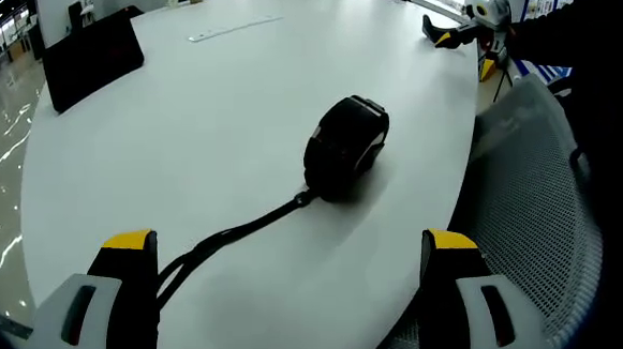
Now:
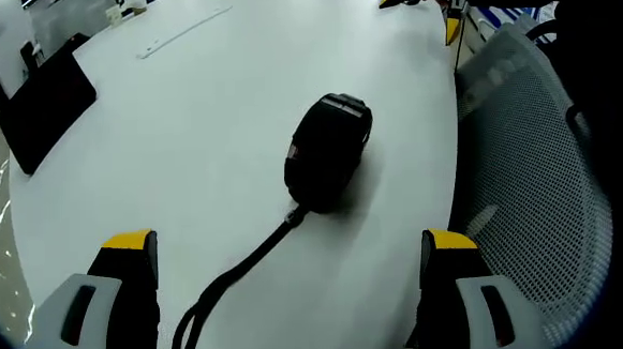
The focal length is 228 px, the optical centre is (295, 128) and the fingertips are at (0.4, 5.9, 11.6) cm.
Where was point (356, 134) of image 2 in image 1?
[374, 131]
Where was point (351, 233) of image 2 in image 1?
[352, 225]
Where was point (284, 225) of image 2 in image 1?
[291, 203]
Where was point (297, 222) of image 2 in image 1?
[304, 203]
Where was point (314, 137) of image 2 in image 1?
[337, 125]
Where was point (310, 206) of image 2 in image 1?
[319, 191]
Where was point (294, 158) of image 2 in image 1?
[317, 139]
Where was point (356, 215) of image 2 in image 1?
[360, 210]
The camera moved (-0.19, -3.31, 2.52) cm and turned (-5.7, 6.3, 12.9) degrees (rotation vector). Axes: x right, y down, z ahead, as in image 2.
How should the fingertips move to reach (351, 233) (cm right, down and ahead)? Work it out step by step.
Same point in image 1: (352, 225)
Lens distortion: too large to triangulate
Depth ~ 18.0 cm
Right of the camera ~ 4.9 cm
Down from the camera ~ 9.3 cm
From the fingertips = (right, down, depth) - fingertips = (4.9, 9.3, 18.0) - (0.4, 5.9, 11.6) = (4.5, 3.4, 6.4) cm
Would the fingertips close on that exact spot? no
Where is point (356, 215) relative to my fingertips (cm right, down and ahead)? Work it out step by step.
Same point in image 1: (360, 210)
Lens distortion: small
Without the rotation = (360, 210) rotated by (5.7, -6.3, -12.9) degrees = (346, 171)
Parallax in y = 171 - 215 = -44 px
Pixels from centre = 171 - 128 = 43 px
Depth = (focal length * move down - pixels from centre * move ahead) / parallax = (228 * (-3.31) - 43 * 2.52) / (-44) = (-754.68 - 108.36) / (-44) = -863.04 / (-44) = 19.6 cm
Right of the camera ~ 5.7 cm
Down from the camera ~ 8.2 cm
From the fingertips = (right, down, depth) - fingertips = (5.7, 8.2, 19.6) - (0.4, 5.9, 11.6) = (5.3, 2.3, 8.0) cm
Would the fingertips close on that exact spot? no
